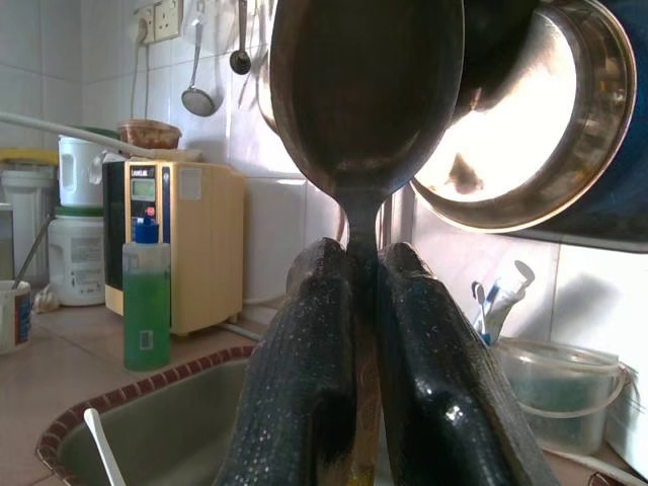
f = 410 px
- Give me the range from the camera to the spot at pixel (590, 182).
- The depth at the spot at pixel (590, 182) is 41.2 centimeters.
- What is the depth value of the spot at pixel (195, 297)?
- From the viewpoint of this photo, the spot at pixel (195, 297) is 65.0 centimeters away.
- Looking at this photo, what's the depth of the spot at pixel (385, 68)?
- Relative to the camera, the spot at pixel (385, 68) sits at a depth of 10.8 centimeters.
